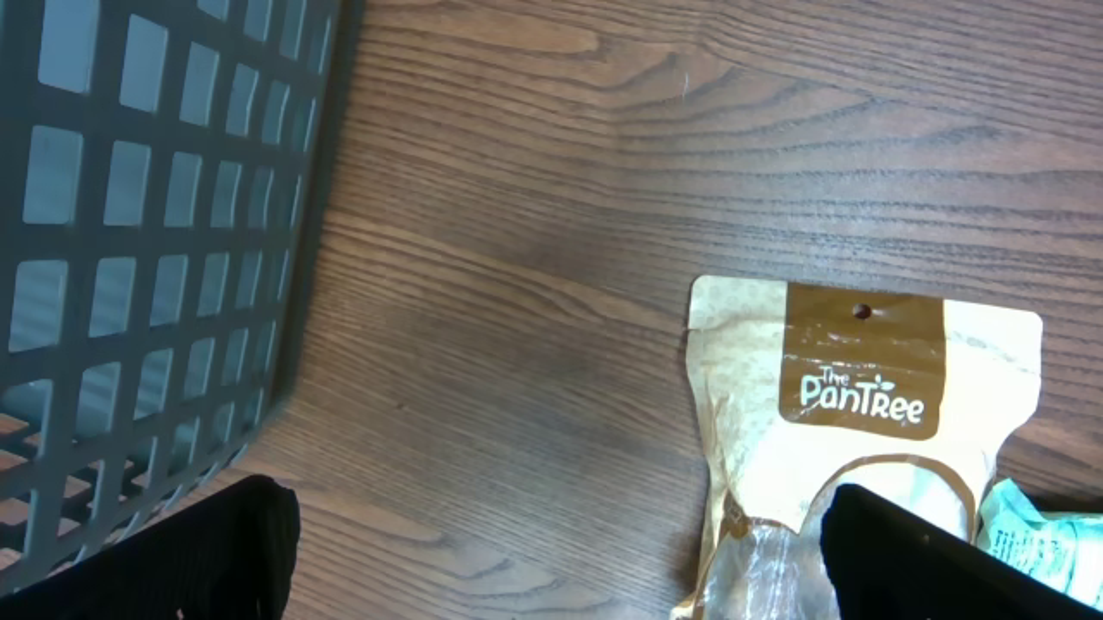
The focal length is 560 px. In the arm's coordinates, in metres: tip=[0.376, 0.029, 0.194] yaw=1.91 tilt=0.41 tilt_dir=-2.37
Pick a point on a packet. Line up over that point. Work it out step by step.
Packet: at (867, 388)
Going straight down, the gripper lands at: (621, 345)
Error right in the image ≈ 0.110 m
Error up in the image ≈ -0.011 m
Image right, in the arm's axes = (cos(yaw), sin(yaw)) = (cos(1.91), sin(1.91)) = (-0.333, 0.943)
Image up, in the arm's axes = (-sin(yaw), cos(yaw)) = (-0.943, -0.333)
Move = error right × image right + error up × image up = 0.110 × (-0.333, 0.943) + (-0.011) × (-0.943, -0.333) = (-0.026, 0.107) m
Goal = tip + move = (0.376, 0.029) + (-0.026, 0.107) = (0.350, 0.136) m
Distance to move = √((-0.026)² + 0.107²) = 0.110 m
Already lined up (within 0.02 m)? 0.110 ≥ 0.02, so no
